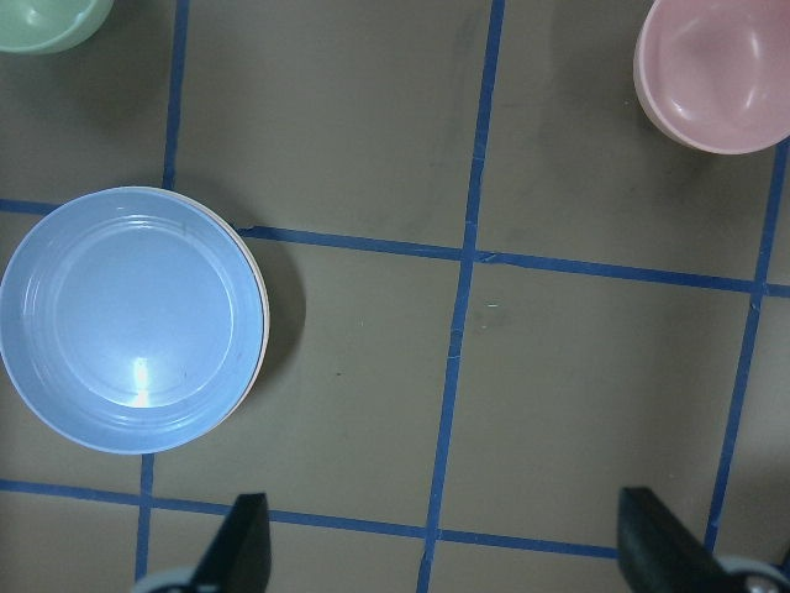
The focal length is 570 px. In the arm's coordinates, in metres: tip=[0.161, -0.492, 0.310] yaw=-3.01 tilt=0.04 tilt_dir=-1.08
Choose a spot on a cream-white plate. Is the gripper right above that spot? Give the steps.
Cream-white plate: at (261, 324)
Spot straight below the gripper: (419, 346)
Gap right in the picture ≈ -0.124 m
Gap up in the picture ≈ 0.023 m
Picture right, in the arm's axes = (cos(yaw), sin(yaw)) = (cos(-3.01), sin(-3.01)) = (-0.991, -0.131)
Picture up, in the arm's axes = (-sin(yaw), cos(yaw)) = (0.131, -0.991)
Move = gap right · picture right + gap up · picture up = -0.124 · (-0.991, -0.131) + 0.023 · (0.131, -0.991) = (0.126, -0.007) m
Goal = tip + move = (0.161, -0.492) + (0.126, -0.007) = (0.287, -0.499) m
Distance to move = √(0.126² + (-0.007)²) = 0.126 m
Lined up (within 0.02 m)? 0.126 ≥ 0.02, so no
